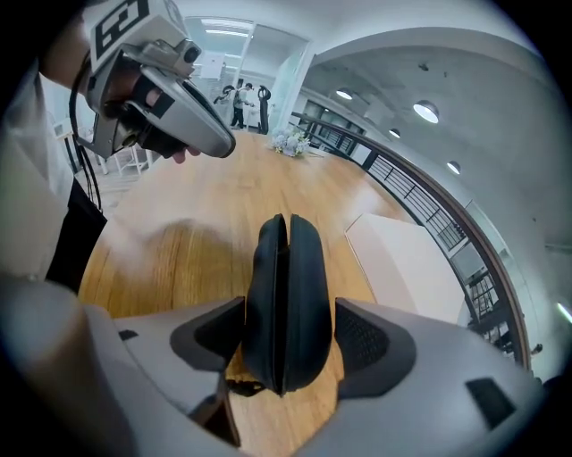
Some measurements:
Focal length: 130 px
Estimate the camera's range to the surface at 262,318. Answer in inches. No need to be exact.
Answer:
It's roughly 3 in from the lens.
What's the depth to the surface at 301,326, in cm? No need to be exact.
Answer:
I'd say 8 cm.
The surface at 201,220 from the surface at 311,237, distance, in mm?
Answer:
155 mm
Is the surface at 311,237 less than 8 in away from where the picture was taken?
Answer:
yes
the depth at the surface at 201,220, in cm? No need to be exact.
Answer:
Estimated at 17 cm.
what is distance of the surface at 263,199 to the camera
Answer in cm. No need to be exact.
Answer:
The surface at 263,199 sits about 25 cm away.
